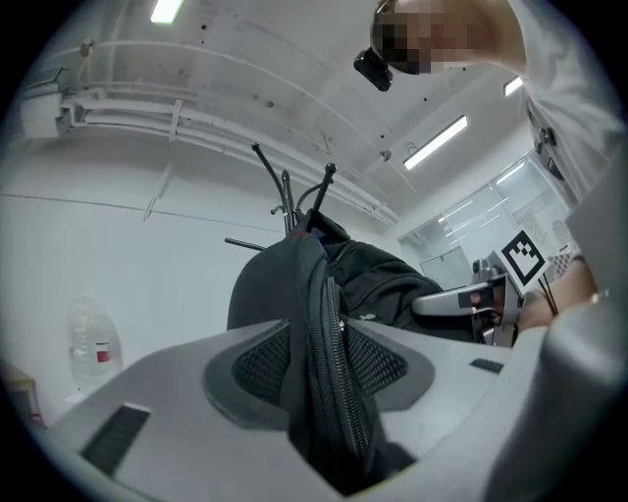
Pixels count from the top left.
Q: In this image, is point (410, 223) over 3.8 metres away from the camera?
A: No
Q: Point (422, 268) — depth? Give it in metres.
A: ~2.883 metres
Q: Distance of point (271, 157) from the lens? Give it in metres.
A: ~1.360 metres
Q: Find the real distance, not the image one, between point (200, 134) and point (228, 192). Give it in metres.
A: ~0.633 metres
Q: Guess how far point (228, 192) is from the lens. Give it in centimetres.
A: ~137.9 centimetres
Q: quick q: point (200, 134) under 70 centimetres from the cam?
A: No
